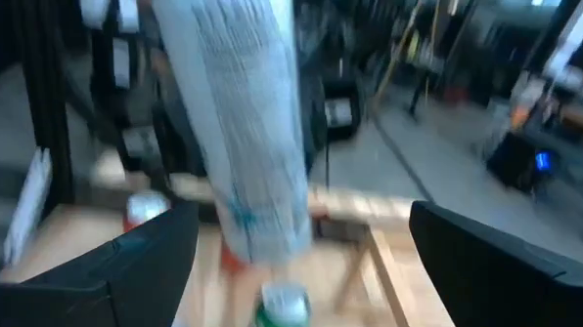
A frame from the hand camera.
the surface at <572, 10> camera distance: 3.88 meters
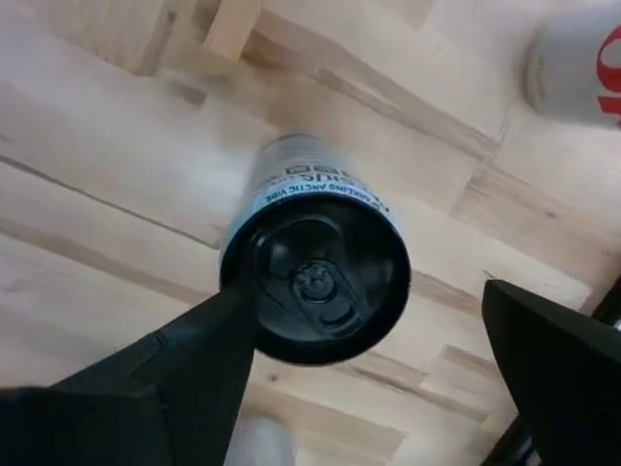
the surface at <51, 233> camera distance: 0.27 meters
